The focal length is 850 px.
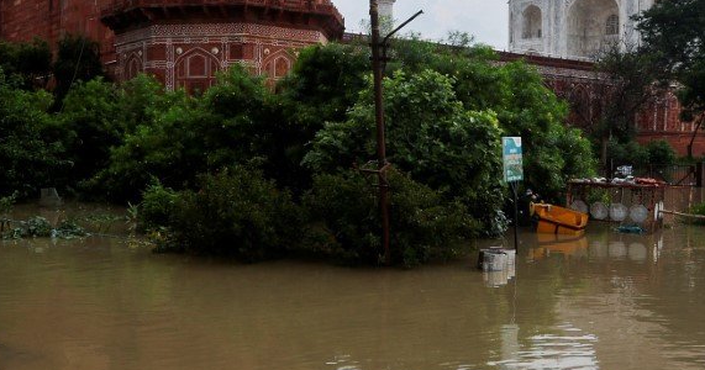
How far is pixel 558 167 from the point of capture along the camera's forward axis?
17.6 metres

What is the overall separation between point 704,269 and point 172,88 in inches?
649

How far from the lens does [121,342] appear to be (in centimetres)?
797

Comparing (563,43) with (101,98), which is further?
(563,43)

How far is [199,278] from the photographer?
38.2ft

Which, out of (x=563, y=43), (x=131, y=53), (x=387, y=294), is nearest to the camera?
(x=387, y=294)

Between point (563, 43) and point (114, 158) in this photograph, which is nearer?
point (114, 158)

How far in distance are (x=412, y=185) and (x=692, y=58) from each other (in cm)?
2644

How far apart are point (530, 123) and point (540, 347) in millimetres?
9911

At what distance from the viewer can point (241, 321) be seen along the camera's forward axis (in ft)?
29.8

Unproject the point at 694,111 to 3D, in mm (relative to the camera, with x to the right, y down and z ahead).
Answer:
(13684, -3043, 35754)

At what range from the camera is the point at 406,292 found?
10871mm

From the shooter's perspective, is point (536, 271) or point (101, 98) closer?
point (536, 271)

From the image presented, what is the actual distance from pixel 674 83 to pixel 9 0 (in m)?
30.4

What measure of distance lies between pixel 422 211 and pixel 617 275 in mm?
2894

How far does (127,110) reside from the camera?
73.5ft

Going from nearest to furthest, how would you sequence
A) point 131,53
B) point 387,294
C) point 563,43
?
point 387,294, point 131,53, point 563,43

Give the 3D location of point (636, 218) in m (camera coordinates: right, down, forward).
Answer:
(5.88, 0.66, 18.64)

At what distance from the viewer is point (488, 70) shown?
17.7m

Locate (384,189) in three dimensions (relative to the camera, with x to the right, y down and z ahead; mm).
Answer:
(437, 47, 12344)

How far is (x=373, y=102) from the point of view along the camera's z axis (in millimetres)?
15218

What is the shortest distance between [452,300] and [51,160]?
1412 centimetres

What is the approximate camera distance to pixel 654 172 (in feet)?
112
